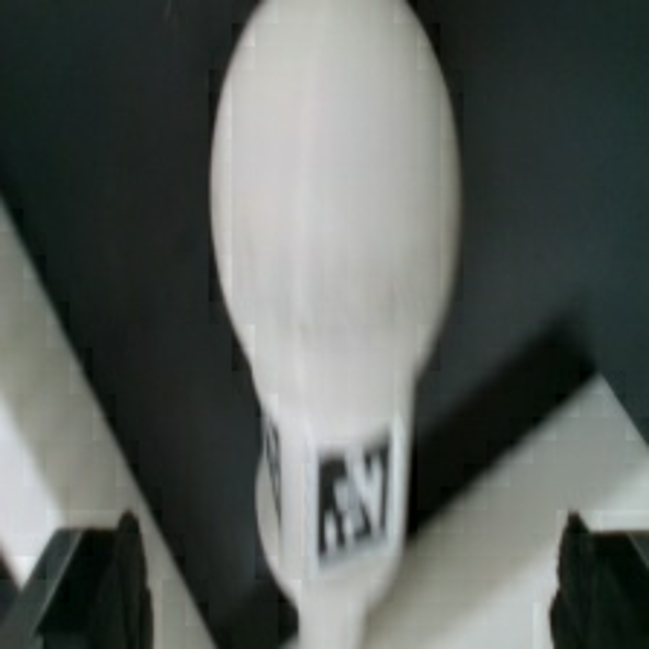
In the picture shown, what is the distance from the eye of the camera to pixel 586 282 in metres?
0.148

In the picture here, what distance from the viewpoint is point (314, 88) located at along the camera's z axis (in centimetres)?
9.5

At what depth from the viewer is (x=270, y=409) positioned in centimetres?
11.2

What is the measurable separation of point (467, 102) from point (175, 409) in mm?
113

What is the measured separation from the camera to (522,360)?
0.506 ft

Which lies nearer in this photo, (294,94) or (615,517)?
(294,94)

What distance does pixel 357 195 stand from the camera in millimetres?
92

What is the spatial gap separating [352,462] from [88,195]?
9.8cm

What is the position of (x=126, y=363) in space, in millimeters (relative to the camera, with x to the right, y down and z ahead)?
(-70, 9, 159)

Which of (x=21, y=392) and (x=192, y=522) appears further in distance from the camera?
(x=192, y=522)

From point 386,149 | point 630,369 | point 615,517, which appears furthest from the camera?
point 630,369

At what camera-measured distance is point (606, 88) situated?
0.448 feet

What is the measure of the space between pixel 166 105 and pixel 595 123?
0.130 m

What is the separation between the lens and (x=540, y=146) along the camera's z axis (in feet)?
0.461

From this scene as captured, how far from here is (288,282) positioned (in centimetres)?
9.3

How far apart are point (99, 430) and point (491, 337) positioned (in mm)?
135

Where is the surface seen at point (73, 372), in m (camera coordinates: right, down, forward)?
(-0.087, 0.010, 0.156)

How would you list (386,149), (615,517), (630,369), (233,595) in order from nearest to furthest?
1. (386,149)
2. (615,517)
3. (630,369)
4. (233,595)

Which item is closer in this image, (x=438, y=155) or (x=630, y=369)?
(x=438, y=155)

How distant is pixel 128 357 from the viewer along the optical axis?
0.158 m

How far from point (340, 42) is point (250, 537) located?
114 mm

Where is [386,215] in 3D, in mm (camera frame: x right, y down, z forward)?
(12, -12, 93)

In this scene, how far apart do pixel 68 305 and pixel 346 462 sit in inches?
4.05
